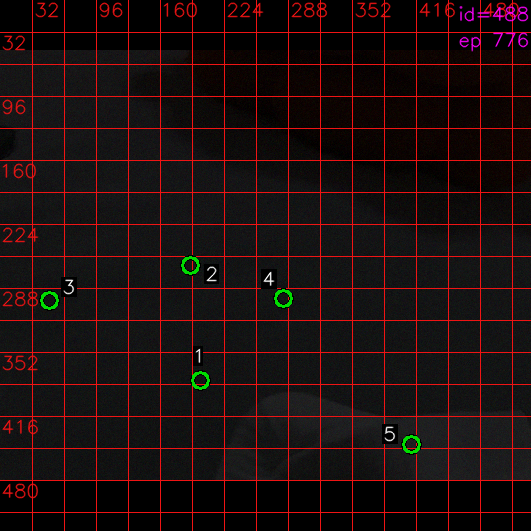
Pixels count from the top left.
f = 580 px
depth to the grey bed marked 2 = 27.2 cm
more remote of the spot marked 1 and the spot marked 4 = the spot marked 4
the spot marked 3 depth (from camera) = 22.8 cm
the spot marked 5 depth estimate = 15.2 cm
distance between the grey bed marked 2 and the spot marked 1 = 7.6 cm
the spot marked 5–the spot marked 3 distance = 15.5 cm
